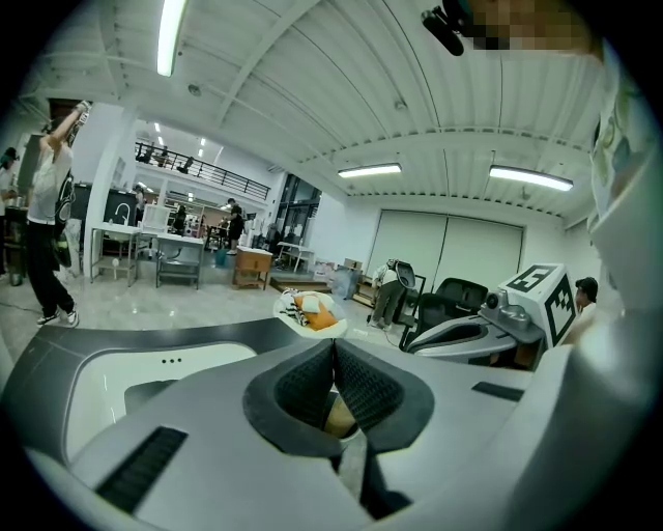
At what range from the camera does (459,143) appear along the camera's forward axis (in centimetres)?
144.7

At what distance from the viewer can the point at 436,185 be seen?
2.831 metres

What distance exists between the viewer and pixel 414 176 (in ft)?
9.277

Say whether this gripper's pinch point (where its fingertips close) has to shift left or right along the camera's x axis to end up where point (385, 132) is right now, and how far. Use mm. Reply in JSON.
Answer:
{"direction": "right", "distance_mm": 769}

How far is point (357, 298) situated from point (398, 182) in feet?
10.378

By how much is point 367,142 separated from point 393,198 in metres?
2.160

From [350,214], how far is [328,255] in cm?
155.4

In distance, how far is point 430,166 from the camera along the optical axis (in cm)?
231.9

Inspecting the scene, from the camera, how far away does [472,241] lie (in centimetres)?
301.2

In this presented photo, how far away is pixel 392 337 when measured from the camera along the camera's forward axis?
8.242ft

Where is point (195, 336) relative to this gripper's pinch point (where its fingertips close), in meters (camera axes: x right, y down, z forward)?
(-0.428, 0.165, 0.253)

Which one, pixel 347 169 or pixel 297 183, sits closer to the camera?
pixel 347 169

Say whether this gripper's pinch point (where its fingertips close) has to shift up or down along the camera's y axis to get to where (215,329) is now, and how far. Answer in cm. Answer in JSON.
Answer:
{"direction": "down", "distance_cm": 16.2}

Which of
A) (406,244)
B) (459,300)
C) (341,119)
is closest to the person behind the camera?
(459,300)

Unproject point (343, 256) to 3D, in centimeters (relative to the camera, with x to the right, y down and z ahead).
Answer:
(31.1, -26.5, 501.2)

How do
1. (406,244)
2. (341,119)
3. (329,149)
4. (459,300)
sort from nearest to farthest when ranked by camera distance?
(459,300)
(341,119)
(329,149)
(406,244)

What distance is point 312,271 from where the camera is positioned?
16.260 feet

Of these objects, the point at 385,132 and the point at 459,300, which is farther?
the point at 385,132

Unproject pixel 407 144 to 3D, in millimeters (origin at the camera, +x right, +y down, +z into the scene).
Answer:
(1106, -1803, 1892)

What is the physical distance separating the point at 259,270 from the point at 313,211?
10.677ft

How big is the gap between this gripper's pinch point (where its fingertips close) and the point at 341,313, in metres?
2.200

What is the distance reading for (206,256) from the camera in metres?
3.214

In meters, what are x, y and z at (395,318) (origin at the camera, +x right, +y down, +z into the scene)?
(1.314, 1.156, 3.144)

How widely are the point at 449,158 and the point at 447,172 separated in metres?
0.460

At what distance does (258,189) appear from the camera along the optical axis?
18.174 ft

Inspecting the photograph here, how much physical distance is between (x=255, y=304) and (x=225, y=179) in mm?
5284

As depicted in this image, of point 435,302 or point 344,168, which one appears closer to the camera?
point 435,302
